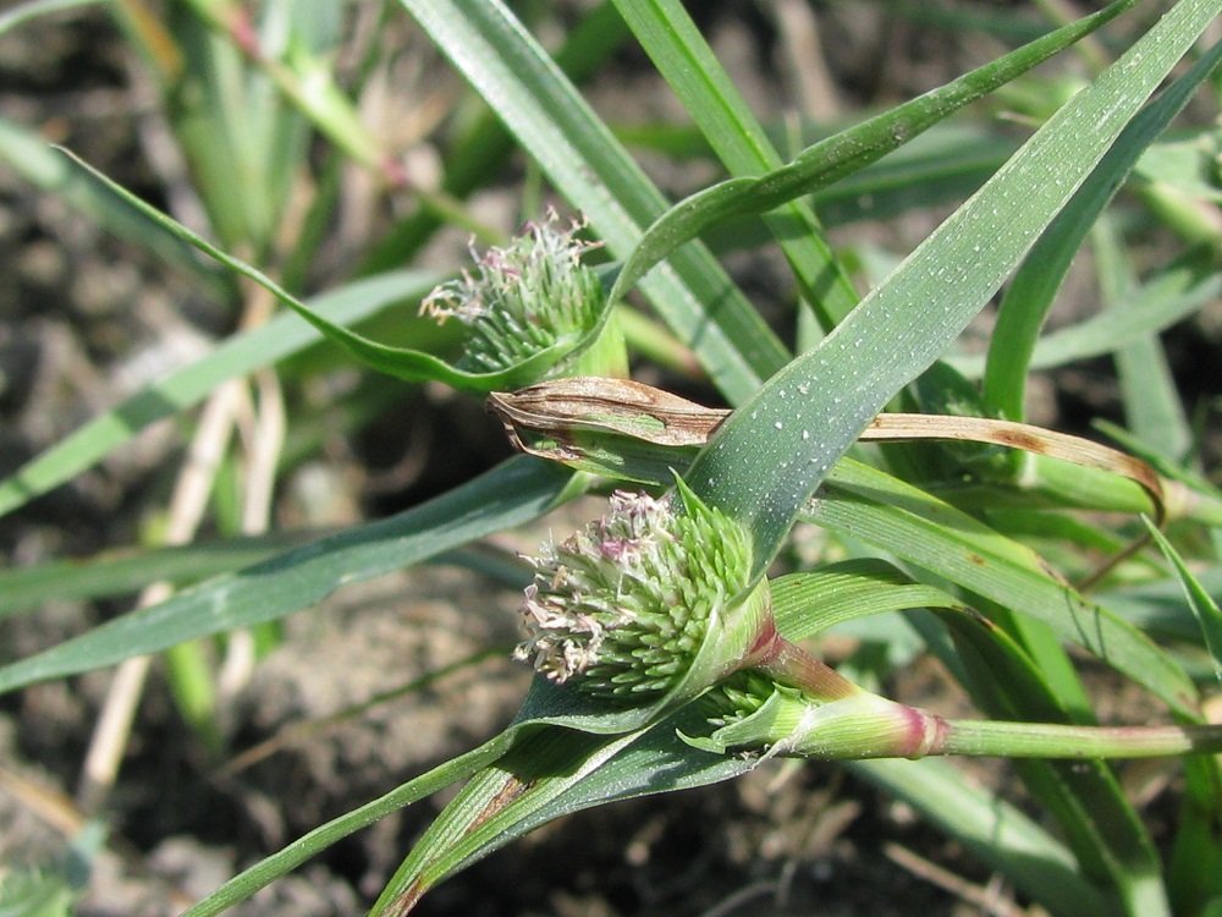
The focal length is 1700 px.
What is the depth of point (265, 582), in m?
0.113
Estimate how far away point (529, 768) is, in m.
0.093
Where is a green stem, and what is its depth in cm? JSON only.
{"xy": [798, 668], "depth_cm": 9.1}
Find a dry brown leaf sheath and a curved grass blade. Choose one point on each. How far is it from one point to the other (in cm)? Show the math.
Dry brown leaf sheath: pixel (703, 421), depth ≈ 9.6 cm
Curved grass blade: pixel (369, 347), depth ≈ 9.7 cm
Difference in the image plane ≈ 1.9 cm
Depth difference = 9.7 − 9.6 = 0.1 cm
Distance = √(difference in the image plane² + depth difference²) = √(1.9² + 0.1²) = 1.9 cm
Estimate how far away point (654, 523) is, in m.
0.088
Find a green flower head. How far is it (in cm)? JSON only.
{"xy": [644, 600], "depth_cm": 8.7}
